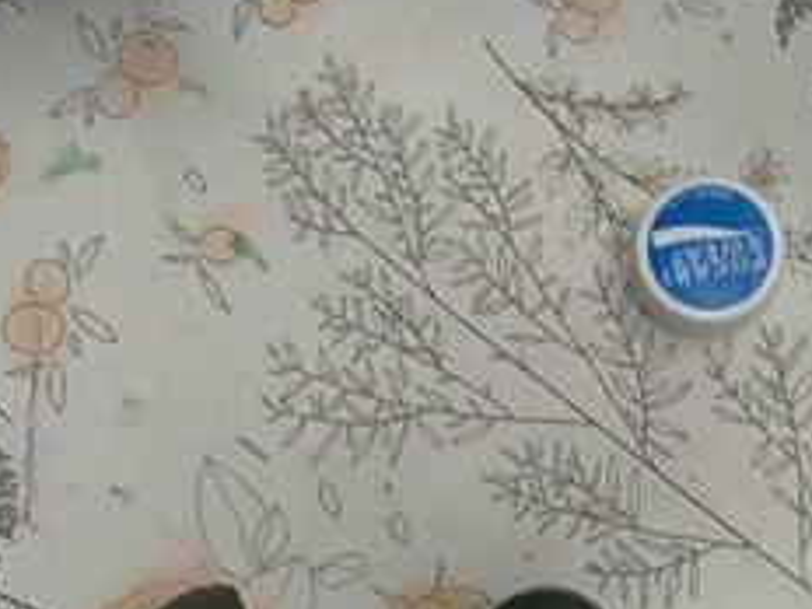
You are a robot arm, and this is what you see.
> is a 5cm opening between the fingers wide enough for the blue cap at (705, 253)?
Yes.
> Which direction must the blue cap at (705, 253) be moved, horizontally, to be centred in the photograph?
left
